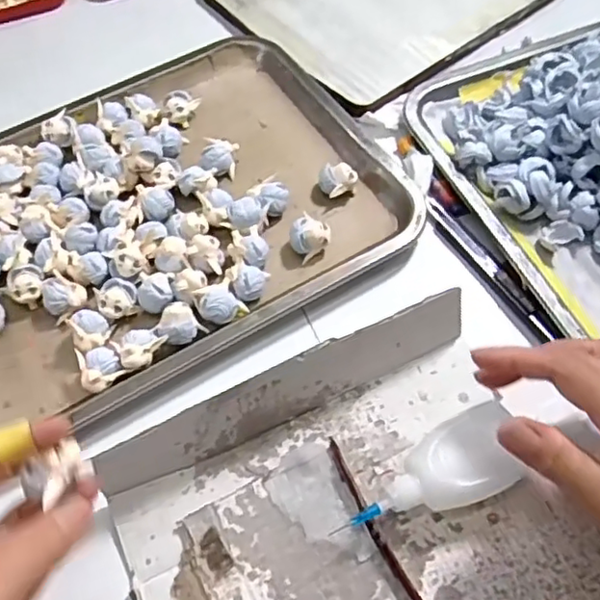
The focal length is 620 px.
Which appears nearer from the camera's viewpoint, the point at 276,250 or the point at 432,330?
the point at 432,330

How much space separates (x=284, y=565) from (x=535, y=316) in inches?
8.33

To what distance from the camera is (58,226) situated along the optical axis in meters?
0.42

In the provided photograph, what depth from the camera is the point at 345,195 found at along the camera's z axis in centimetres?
45.0

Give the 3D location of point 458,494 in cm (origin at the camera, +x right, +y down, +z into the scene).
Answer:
(8.1, 9.9, 33.2)

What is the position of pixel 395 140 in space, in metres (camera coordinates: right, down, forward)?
(0.073, -0.124, 0.479)

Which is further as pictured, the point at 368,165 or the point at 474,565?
the point at 368,165

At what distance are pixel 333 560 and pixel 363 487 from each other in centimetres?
4.3

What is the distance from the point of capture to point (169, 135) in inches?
18.15

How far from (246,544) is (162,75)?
0.36m

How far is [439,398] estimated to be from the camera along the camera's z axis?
38.1 centimetres

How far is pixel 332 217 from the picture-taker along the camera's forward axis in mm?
448

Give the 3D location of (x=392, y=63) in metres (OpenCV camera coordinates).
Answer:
(0.078, -0.200, 0.520)

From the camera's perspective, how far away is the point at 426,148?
45.7cm

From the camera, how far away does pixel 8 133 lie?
0.46 meters

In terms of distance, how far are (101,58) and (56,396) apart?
32.8 centimetres

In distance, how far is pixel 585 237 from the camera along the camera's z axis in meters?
0.42

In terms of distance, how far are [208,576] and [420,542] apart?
0.11 metres

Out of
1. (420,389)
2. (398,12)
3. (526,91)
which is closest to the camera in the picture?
(420,389)

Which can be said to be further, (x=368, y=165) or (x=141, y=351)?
(x=368, y=165)

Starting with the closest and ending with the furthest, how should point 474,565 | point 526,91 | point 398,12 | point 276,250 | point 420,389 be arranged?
point 474,565, point 420,389, point 276,250, point 526,91, point 398,12

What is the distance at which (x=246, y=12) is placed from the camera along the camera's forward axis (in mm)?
553

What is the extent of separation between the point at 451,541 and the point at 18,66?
0.52 m
